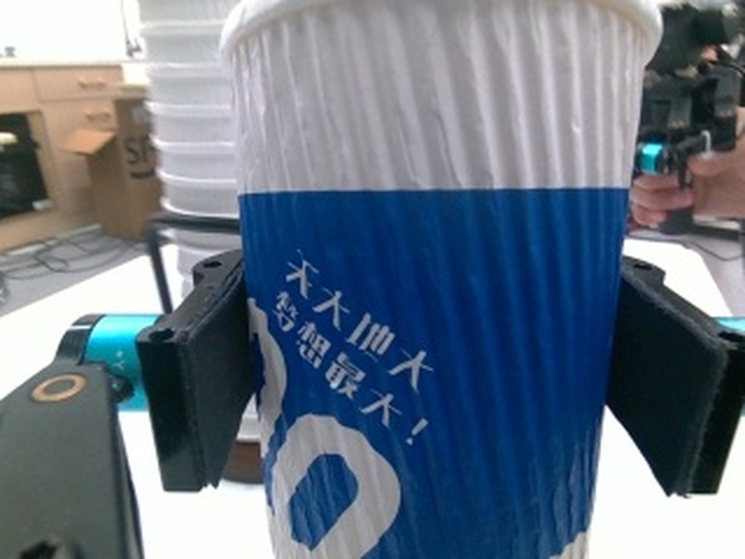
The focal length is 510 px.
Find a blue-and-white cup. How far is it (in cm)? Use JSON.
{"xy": [429, 289], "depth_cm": 6.5}
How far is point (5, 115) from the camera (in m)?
2.279
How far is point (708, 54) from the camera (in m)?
0.291
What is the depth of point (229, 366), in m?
0.080
